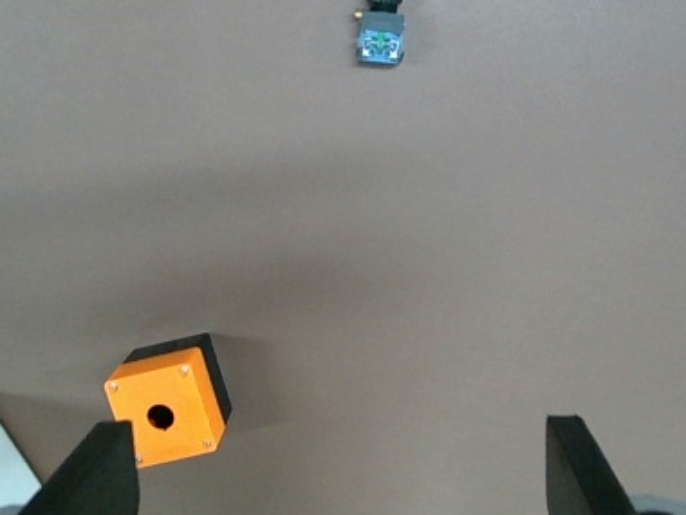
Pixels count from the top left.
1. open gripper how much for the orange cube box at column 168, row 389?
0.087 m
